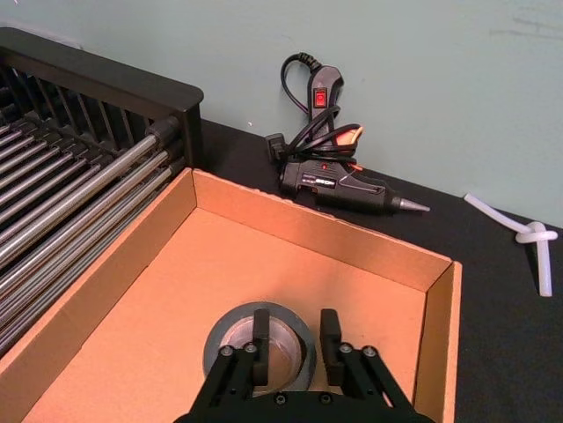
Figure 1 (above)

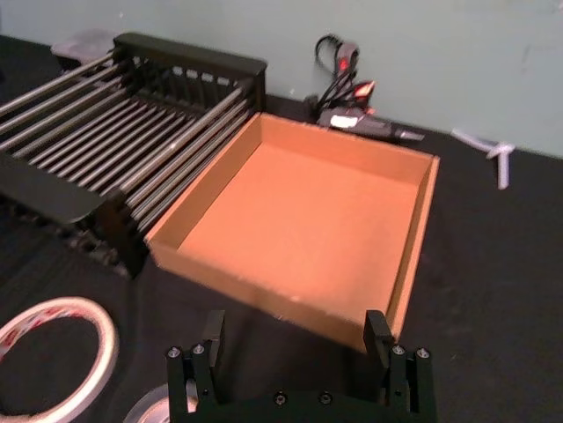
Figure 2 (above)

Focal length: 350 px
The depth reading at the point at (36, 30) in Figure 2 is 25.4 in.
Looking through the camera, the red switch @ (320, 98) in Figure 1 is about 10.7 in away.
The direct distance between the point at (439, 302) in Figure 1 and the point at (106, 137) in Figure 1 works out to 11.6 in.
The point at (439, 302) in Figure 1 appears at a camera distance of 8.5 in.
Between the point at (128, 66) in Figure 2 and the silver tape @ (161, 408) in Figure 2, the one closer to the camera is the silver tape @ (161, 408) in Figure 2.
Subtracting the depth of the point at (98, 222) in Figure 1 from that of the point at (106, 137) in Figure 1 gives 4.0 in.
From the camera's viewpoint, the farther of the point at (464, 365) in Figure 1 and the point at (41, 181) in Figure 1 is the point at (41, 181) in Figure 1.
